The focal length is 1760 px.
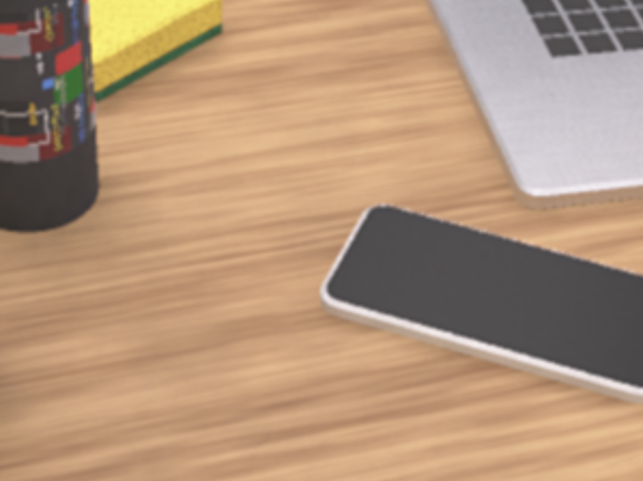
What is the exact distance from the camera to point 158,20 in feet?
2.799

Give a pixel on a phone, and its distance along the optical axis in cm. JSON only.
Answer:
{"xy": [508, 301], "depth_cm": 73.9}

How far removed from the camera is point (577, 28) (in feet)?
2.910

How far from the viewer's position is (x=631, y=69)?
864 mm

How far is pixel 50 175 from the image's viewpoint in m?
0.754
